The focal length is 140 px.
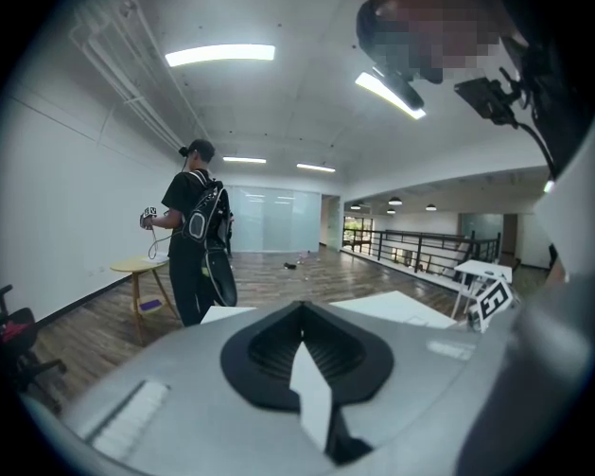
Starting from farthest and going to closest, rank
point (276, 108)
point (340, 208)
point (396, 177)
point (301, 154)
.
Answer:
point (340, 208) > point (301, 154) > point (396, 177) > point (276, 108)

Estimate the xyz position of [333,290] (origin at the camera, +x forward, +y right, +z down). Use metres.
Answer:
(2.227, 0.586, 0.854)

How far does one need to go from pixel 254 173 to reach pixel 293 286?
3.94 m

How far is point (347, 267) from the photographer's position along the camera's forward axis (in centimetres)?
342.4

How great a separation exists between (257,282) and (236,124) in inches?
147.43

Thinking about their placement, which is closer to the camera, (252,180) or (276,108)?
(276,108)

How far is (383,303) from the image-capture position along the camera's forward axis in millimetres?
540

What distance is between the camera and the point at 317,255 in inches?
187.85

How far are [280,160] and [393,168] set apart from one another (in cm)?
357.2

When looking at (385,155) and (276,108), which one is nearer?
(276,108)

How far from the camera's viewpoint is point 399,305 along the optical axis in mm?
510

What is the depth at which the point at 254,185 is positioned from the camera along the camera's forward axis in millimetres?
4523

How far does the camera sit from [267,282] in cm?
242.8

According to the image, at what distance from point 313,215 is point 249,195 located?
234.4 centimetres

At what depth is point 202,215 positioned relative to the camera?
78.6cm

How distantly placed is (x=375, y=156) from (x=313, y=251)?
3.76 meters

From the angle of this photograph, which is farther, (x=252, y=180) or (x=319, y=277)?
(x=252, y=180)

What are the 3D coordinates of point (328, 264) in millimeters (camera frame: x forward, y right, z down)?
(3657, 815, 695)

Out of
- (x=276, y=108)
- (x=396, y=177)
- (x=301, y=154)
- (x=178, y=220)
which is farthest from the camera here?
(x=301, y=154)

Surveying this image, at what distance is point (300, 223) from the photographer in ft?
16.44

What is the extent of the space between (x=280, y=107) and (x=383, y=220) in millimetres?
4952

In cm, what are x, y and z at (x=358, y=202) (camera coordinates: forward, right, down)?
(516.0, 236.6, -134.7)

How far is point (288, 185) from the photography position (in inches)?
188.90
